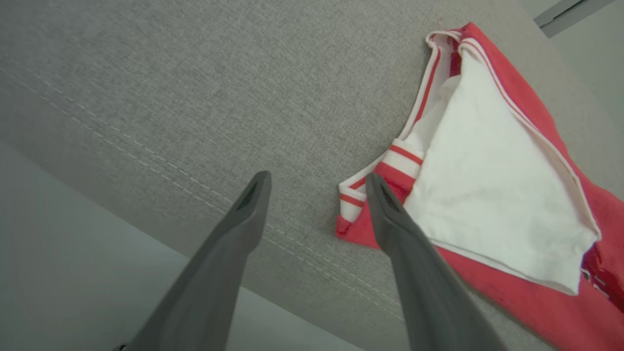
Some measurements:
Q1. Answer this for the image: the spot at (479,21) closer to the camera than the garment near (487,195)?
a: No
b: Yes
A1. a

Q2. Find out if the spot at (185,31) is farther than 200 millimeters from the camera
a: No
b: Yes
A2. a

Q3. Could you tell me how far apart the spot at (479,21) and the garment near (487,195) really are?
a: 189 millimeters
b: 373 millimeters
A3. a

Q4. What's the z-distance of the spot at (218,68) from the camera?
a: 75 millimeters
b: 127 millimeters
c: 214 millimeters
A4. b

Q5. Distance of the spot at (112,110) from the lens?
a: 111 millimeters
b: 191 millimeters
A5. a

